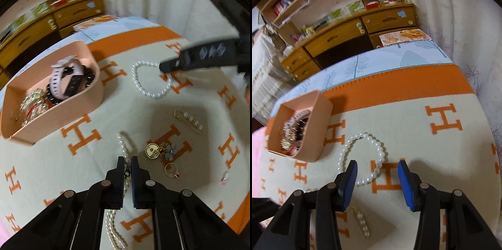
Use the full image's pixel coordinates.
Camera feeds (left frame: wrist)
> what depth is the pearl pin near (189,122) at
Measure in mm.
Roughly 150 mm.
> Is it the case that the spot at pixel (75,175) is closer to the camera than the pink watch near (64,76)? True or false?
True
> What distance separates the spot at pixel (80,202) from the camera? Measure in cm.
Roughly 5.9 cm from the viewpoint.
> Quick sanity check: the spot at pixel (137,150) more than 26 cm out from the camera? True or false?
False
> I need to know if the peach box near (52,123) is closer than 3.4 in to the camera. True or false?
False
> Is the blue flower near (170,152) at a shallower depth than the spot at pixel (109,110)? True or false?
True
